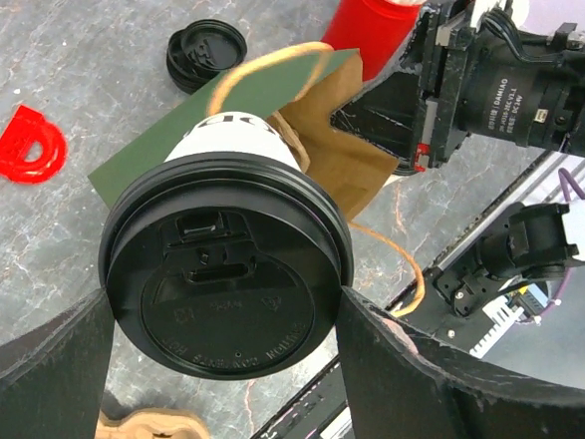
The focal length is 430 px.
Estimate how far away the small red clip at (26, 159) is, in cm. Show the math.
True span ≈ 9.0 cm
Opposite edges: (14, 181), (48, 122)
Apparent span = √((48 − 14)² + (181 − 122)²) = 68 px
Depth = focal length × true span ÷ apparent span = 430 × 9.0 ÷ 68 = 56.9 cm
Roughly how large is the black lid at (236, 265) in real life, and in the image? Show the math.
True span ≈ 8.2 cm
Opposite edges: (100, 265), (352, 265)
Apparent span = 352 − 100 = 252 px
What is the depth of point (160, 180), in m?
0.128
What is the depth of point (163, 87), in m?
0.621
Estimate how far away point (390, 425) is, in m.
0.094
